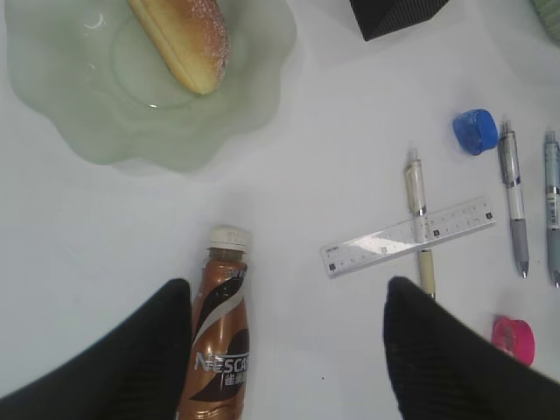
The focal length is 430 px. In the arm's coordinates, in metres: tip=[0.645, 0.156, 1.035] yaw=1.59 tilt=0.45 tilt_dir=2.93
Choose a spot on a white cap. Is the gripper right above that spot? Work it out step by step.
White cap: pixel (224, 236)
Where the gripper would land: (251, 250)
Gap right in the picture ≈ -0.024 m
Gap up in the picture ≈ 0.013 m
Picture right, in the arm's axes = (cos(yaw), sin(yaw)) = (cos(1.59), sin(1.59)) = (-0.019, 1.000)
Picture up, in the arm's axes = (-sin(yaw), cos(yaw)) = (-1.000, -0.019)
Move = gap right × picture right + gap up × picture up = -0.024 × (-0.019, 1.000) + 0.013 × (-1.000, -0.019) = (-0.013, -0.024) m
New position = tip + move = (0.645, 0.156) + (-0.013, -0.024) = (0.632, 0.132) m
Length of the move = √((-0.013)² + (-0.024)²) = 0.027 m
Lined up (within 0.02 m)? 0.027 ≥ 0.02, so no
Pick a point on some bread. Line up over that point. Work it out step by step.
Bread: pixel (187, 31)
Where the gripper would land: (251, 250)
Gap right in the picture ≈ -0.054 m
Gap up in the picture ≈ 0.171 m
Picture right, in the arm's axes = (cos(yaw), sin(yaw)) = (cos(1.59), sin(1.59)) = (-0.019, 1.000)
Picture up, in the arm's axes = (-sin(yaw), cos(yaw)) = (-1.000, -0.019)
Move = gap right × picture right + gap up × picture up = -0.054 × (-0.019, 1.000) + 0.171 × (-1.000, -0.019) = (-0.170, -0.057) m
New position = tip + move = (0.645, 0.156) + (-0.170, -0.057) = (0.475, 0.099) m
Length of the move = √((-0.170)² + (-0.057)²) = 0.179 m
Lined up before the move (within 0.02 m)? 0.179 ≥ 0.02, so no
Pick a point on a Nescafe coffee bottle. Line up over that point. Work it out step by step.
Nescafe coffee bottle: pixel (219, 365)
Where the gripper would land: (251, 250)
Gap right in the picture ≈ -0.025 m
Gap up in the picture ≈ -0.081 m
Picture right, in the arm's axes = (cos(yaw), sin(yaw)) = (cos(1.59), sin(1.59)) = (-0.019, 1.000)
Picture up, in the arm's axes = (-sin(yaw), cos(yaw)) = (-1.000, -0.019)
Move = gap right × picture right + gap up × picture up = -0.025 × (-0.019, 1.000) + (-0.081) × (-1.000, -0.019) = (0.081, -0.023) m
New position = tip + move = (0.645, 0.156) + (0.081, -0.023) = (0.726, 0.133) m
Length of the move = √(0.081² + (-0.023)²) = 0.084 m
Lined up before the move (within 0.02 m)? 0.084 ≥ 0.02, so no
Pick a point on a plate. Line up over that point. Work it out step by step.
Plate: pixel (86, 67)
Where the gripper would land: (251, 250)
Gap right in the picture ≈ -0.143 m
Gap up in the picture ≈ 0.155 m
Picture right, in the arm's axes = (cos(yaw), sin(yaw)) = (cos(1.59), sin(1.59)) = (-0.019, 1.000)
Picture up, in the arm's axes = (-sin(yaw), cos(yaw)) = (-1.000, -0.019)
Move = gap right × picture right + gap up × picture up = -0.143 × (-0.019, 1.000) + 0.155 × (-1.000, -0.019) = (-0.152, -0.146) m
New position = tip + move = (0.645, 0.156) + (-0.152, -0.146) = (0.493, 0.010) m
Length of the move = √((-0.152)² + (-0.146)²) = 0.211 m
Lined up before the move (within 0.02 m)? 0.211 ≥ 0.02, so no
